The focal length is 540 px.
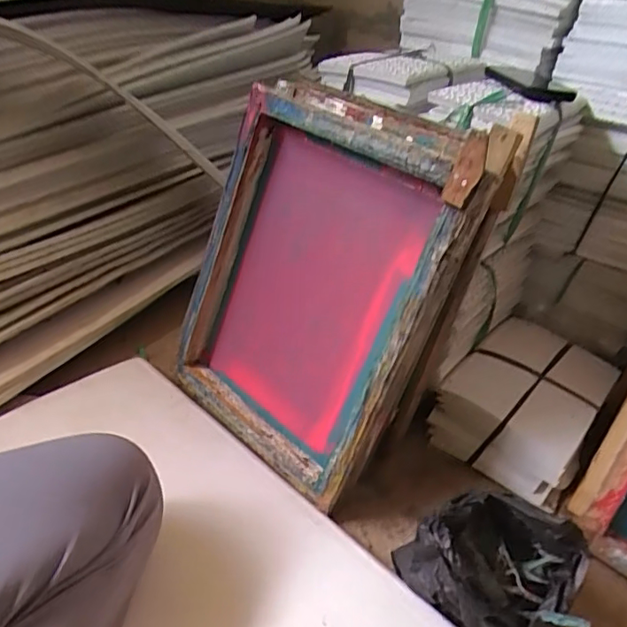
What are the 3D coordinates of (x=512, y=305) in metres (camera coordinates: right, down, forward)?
(0.336, -0.013, 0.906)

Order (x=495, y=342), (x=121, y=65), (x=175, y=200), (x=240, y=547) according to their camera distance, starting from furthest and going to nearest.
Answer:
(x=175, y=200)
(x=495, y=342)
(x=121, y=65)
(x=240, y=547)

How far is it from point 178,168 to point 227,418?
1.596 ft

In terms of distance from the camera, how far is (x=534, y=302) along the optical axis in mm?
917

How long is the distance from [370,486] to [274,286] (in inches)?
12.26

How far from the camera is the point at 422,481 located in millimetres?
766

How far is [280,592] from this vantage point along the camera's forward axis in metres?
0.578

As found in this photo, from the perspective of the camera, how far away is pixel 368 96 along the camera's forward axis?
2.312 ft

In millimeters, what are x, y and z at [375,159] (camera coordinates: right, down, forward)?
(70, -174, 606)

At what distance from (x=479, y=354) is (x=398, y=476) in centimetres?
23.3

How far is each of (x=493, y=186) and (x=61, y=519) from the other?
0.506m

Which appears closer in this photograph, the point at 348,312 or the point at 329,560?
the point at 329,560

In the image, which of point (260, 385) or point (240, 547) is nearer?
point (240, 547)

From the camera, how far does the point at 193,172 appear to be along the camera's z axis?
38.87 inches

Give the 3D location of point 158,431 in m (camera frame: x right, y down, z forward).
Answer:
(-0.212, 0.161, 0.731)

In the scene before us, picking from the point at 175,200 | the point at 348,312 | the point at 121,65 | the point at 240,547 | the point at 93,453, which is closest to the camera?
the point at 93,453

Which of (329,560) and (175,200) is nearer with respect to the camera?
(329,560)

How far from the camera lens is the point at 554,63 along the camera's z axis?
0.782m

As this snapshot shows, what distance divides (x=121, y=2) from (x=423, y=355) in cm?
60.5

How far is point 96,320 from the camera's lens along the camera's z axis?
35.07 inches

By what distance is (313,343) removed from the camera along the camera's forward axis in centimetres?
75.5

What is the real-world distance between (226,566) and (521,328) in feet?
2.004

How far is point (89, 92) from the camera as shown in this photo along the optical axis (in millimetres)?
903
